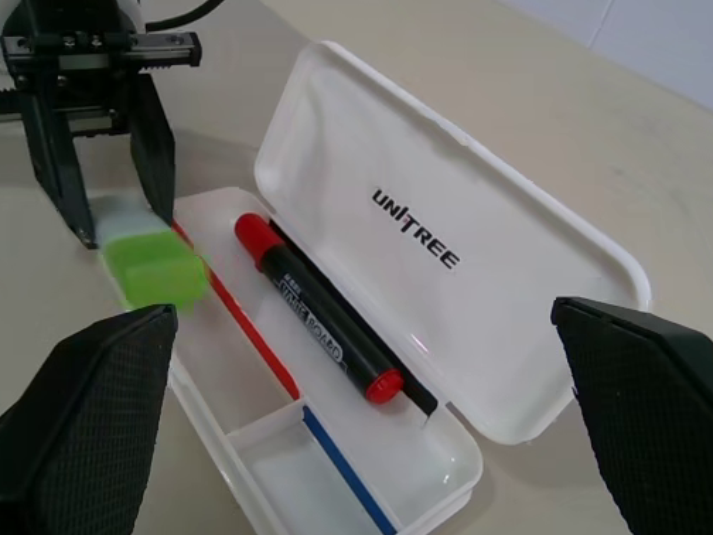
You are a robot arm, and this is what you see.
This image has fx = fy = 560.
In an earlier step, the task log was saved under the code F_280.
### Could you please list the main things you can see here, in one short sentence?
I can see an open white case, a red and black marker, a green and white object, and black robot grippers on a pale surface.

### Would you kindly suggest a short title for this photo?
Robot grippers at an open case

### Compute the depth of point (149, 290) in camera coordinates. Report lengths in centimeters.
19.5

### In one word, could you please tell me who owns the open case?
Unknown

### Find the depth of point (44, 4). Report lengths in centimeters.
21.5

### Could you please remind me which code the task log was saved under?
The task log was saved under the code F_280.

